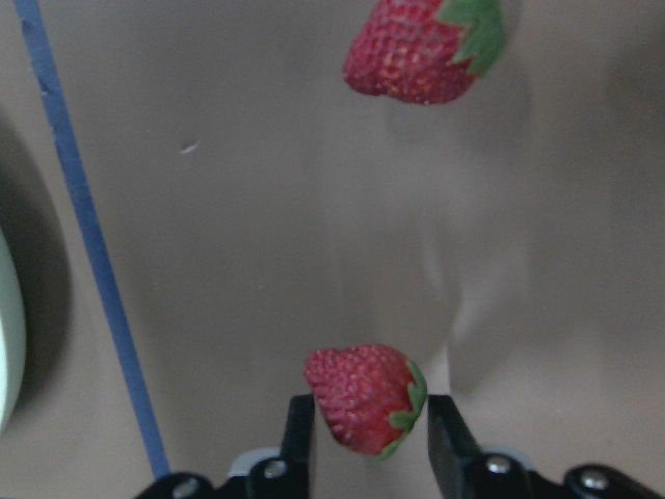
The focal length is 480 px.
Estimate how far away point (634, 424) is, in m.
0.147
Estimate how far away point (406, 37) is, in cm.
10.5
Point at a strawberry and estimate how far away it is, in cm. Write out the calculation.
Location: (370, 390)
Edges: (350, 348), (396, 446)
Size in pixels = sqrt((396 - 350)**2 + (446 - 348)**2) = 108 px
Physical size ~ 3.1 cm
Distance from the camera = focal length * physical size / size in pixels = 480 * 3.1 / 108 = 13.8 cm
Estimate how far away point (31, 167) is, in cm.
18.0
